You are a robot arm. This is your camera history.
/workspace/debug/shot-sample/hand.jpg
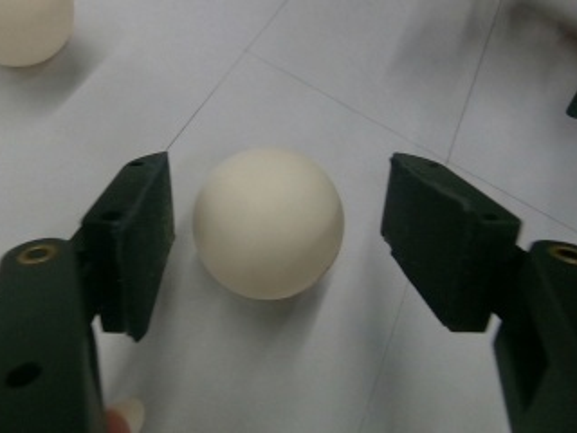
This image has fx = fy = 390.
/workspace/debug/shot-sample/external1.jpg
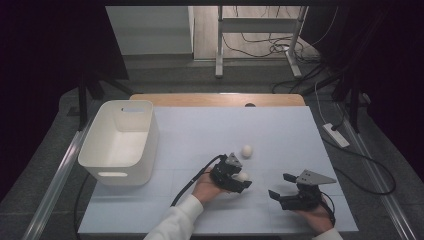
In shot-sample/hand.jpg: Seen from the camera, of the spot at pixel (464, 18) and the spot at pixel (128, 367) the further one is the spot at pixel (464, 18).
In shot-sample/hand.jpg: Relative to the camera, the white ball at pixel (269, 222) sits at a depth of 8.8 cm.
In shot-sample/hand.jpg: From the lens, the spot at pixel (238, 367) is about 10.7 cm away.
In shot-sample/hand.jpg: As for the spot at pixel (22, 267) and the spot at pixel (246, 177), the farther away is the spot at pixel (246, 177).
